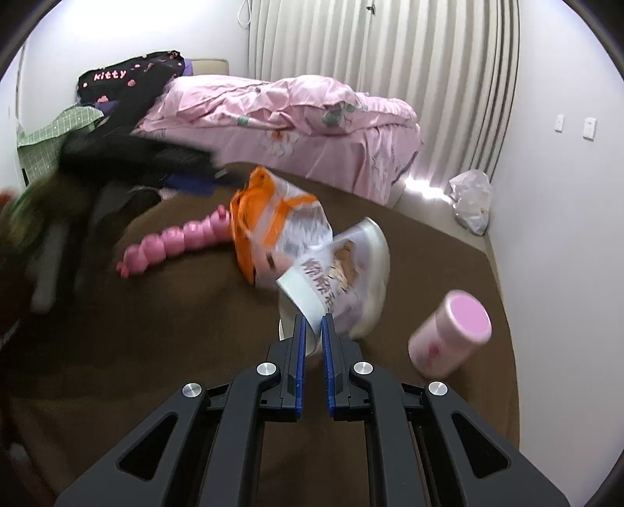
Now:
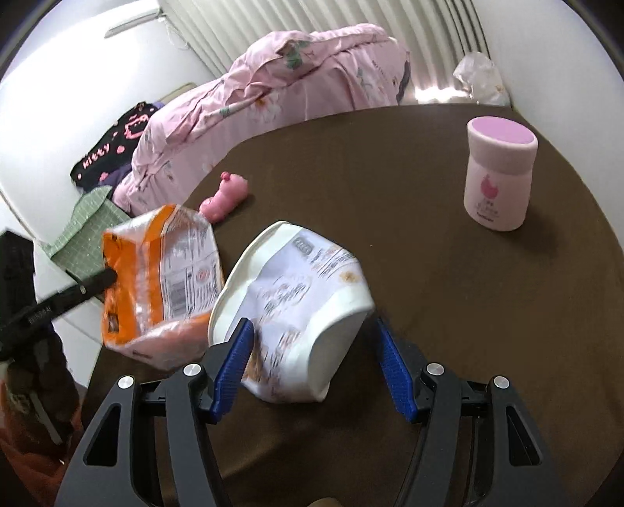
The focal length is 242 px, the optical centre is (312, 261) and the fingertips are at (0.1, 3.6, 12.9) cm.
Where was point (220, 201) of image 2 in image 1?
[206, 232]
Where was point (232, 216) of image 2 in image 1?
[210, 253]
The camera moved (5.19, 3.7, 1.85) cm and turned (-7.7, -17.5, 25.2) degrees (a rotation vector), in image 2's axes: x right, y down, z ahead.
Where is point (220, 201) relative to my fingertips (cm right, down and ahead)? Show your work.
Match in image 1: (206, 232)
Lens distortion: small
With the camera's turn undone = (206, 232) rotated by (7.7, 17.5, -25.2) degrees = (274, 233)
Disparity in x = 274 - 220 = 54 px
Pixels from centre = 274 - 312 = -38 px
Depth = (focal length · move right - pixels from centre · move ahead) / disparity = (242 · 5.19 - (-38) · 1.85) / 54 = (1255.98 - (-70.3)) / 54 = 1326.28 / 54 = 24.6 cm
Right of the camera ≈ -10.1 cm
Down from the camera ≈ -6.6 cm
From the fingertips = (right, down, depth) - fingertips = (-10.1, -6.6, 24.6) - (0.1, 3.6, 12.9) = (-10.2, -10.2, 11.7) cm
Would the fingertips close on that exact spot? no
